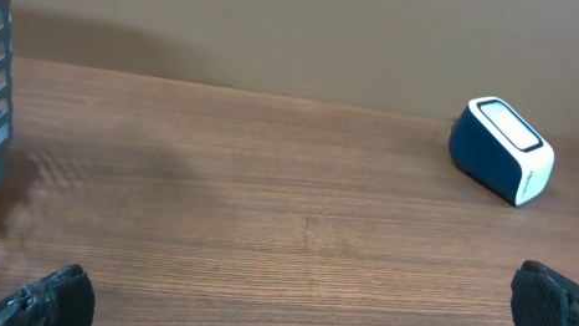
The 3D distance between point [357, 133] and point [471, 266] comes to 244 mm.
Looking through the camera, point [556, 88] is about 645 mm away.
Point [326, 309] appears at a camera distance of 307 mm.
